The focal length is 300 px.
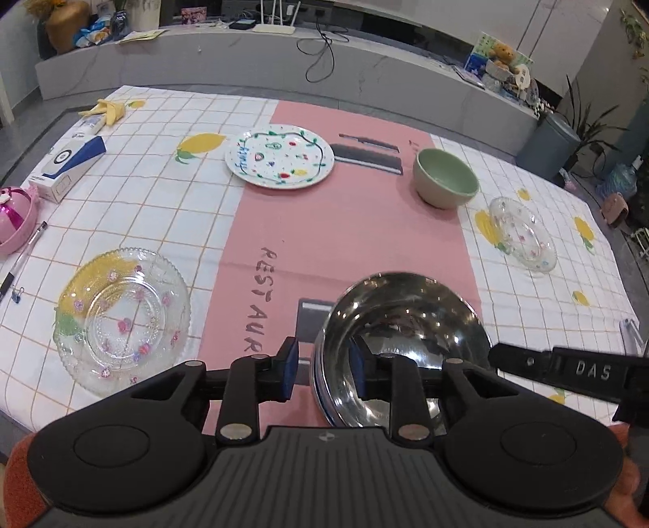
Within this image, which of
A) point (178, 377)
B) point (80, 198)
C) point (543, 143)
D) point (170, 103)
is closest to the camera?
point (178, 377)

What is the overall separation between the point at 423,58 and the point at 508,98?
0.519 meters

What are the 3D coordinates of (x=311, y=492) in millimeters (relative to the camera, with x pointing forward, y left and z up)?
(43, 2, -39)

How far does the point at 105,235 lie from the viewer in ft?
0.899

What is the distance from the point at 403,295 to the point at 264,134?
33.0 centimetres

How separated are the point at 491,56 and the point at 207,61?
148.3 centimetres

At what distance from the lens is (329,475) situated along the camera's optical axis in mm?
47

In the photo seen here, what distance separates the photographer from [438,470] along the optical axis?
46 mm

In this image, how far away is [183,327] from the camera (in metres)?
0.244

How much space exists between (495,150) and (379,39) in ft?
2.952

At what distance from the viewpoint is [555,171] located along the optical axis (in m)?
1.252

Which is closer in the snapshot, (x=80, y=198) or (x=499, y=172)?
(x=80, y=198)

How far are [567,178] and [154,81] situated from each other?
2411 mm

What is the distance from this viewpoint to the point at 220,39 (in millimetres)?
1043

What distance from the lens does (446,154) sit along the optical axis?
38.9 cm

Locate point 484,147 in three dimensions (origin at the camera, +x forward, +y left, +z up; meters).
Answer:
(1.415, -0.887, 0.688)

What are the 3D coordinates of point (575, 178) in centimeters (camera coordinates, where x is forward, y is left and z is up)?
(162.4, -189.8, 70.4)

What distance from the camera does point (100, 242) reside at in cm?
26.9

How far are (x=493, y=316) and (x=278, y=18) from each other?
1576 mm

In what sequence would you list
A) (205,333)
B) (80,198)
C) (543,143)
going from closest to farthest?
(205,333) < (80,198) < (543,143)

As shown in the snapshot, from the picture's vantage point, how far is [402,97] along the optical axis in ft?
4.219

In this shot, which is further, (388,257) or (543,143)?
(543,143)

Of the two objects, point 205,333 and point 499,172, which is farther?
point 499,172
